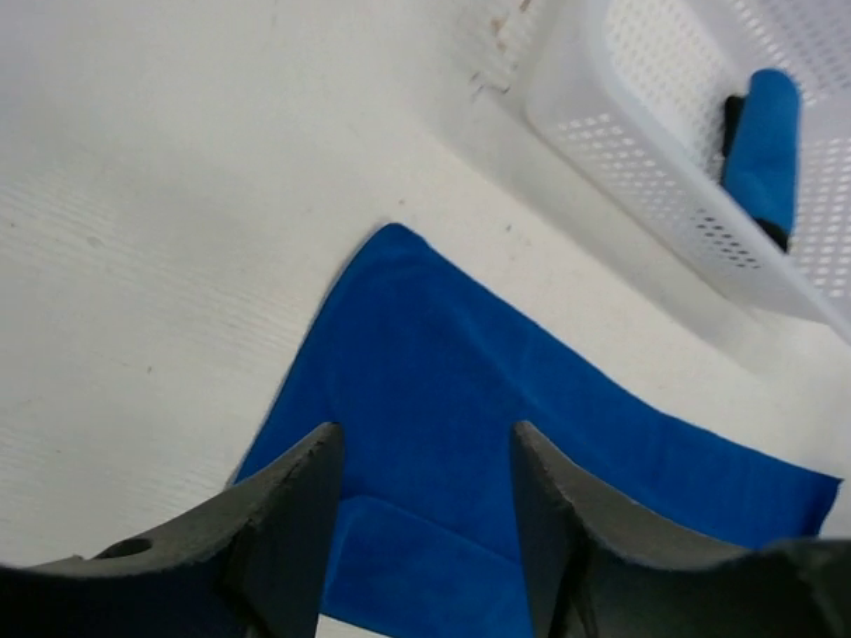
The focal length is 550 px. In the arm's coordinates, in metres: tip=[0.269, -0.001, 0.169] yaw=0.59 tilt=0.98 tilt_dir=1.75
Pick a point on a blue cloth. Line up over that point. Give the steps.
Blue cloth: at (761, 163)
Going straight down, the gripper lands at: (285, 390)
Error right in the image ≈ 0.361 m
Error up in the image ≈ 0.171 m
Image right, in the arm's axes = (cos(yaw), sin(yaw)) = (cos(0.59), sin(0.59)) = (0.831, 0.556)
Image up, in the arm's axes = (-sin(yaw), cos(yaw)) = (-0.556, 0.831)
Move = error right × image right + error up × image up = 0.361 × (0.831, 0.556) + 0.171 × (-0.556, 0.831) = (0.205, 0.343) m
Target = tip + move = (0.269, -0.001) + (0.205, 0.343) = (0.474, 0.342) m
Distance to move = √(0.205² + 0.343²) = 0.400 m
Already lined up (within 0.02 m)? 0.400 ≥ 0.02, so no
